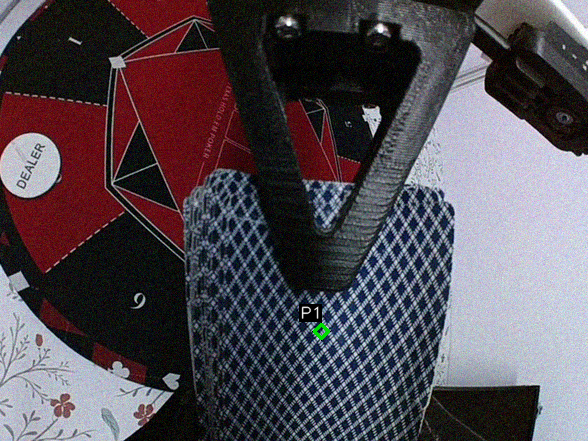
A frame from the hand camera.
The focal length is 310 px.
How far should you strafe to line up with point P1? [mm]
Right by 5 mm

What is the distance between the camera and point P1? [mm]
About 75 mm

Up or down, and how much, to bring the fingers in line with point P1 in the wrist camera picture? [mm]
Up by 30 mm

